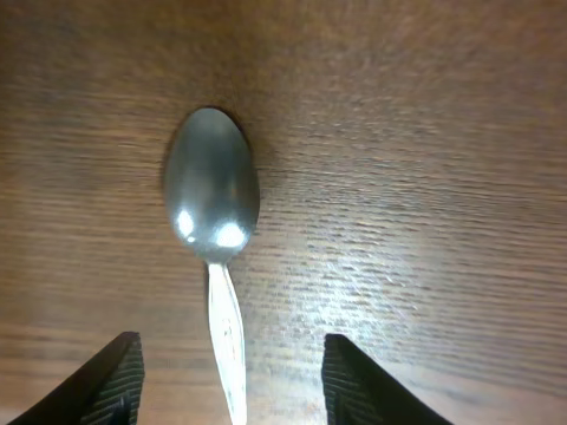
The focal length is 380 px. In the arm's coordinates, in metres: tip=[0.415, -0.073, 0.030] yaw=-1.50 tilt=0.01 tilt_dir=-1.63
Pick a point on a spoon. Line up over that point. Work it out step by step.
Spoon: at (212, 193)
Going straight down, the gripper lands at: (227, 267)
Offset right in the image ~ -0.005 m
Offset up in the image ~ 0.030 m
Image right, in the arm's axes = (cos(yaw), sin(yaw)) = (cos(-1.50), sin(-1.50)) = (0.071, -0.997)
Image up, in the arm's axes = (-sin(yaw), cos(yaw)) = (0.997, 0.071)
Move = offset right * image right + offset up * image up = -0.005 * (0.071, -0.997) + 0.030 * (0.997, 0.071) = (0.030, 0.007) m
New position = tip + move = (0.415, -0.073) + (0.030, 0.007) = (0.445, -0.066) m
Distance to move = sqrt(0.030**2 + 0.007**2) = 0.031 m
Already lined up (within 0.02 m)? 0.031 >= 0.02, so no
